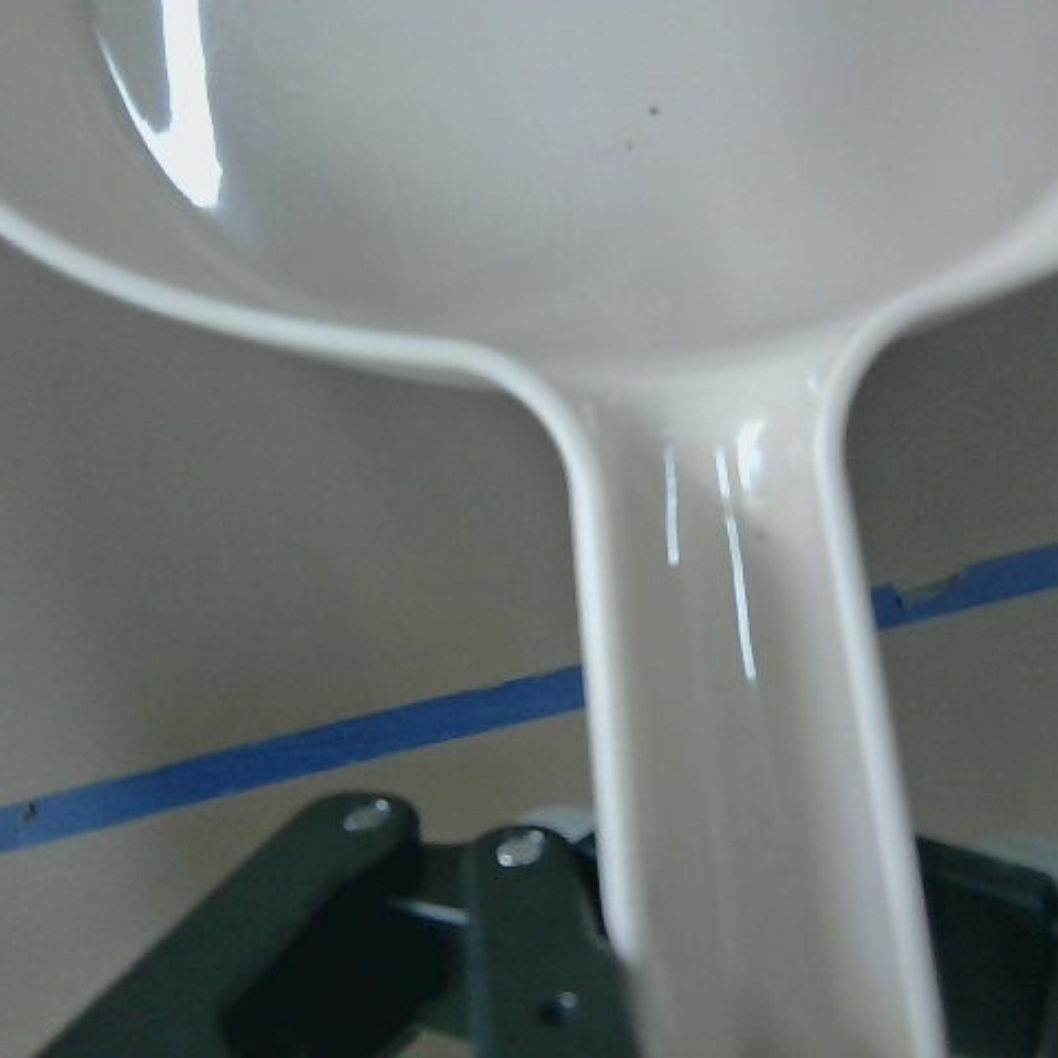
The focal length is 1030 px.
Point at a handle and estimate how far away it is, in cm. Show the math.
Location: (761, 882)
Endpoints: (594, 747), (882, 703)
Size in the image = sqrt((882 - 594)^2 + (747 - 703)^2) = 291 px
Physical size: about 3.3 cm
Distance from the camera = focal length * physical size / size in the image = 1030 * 3.3 / 291 = 11.7 cm
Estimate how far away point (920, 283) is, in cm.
20.5
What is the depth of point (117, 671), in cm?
21.6
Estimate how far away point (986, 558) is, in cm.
22.9
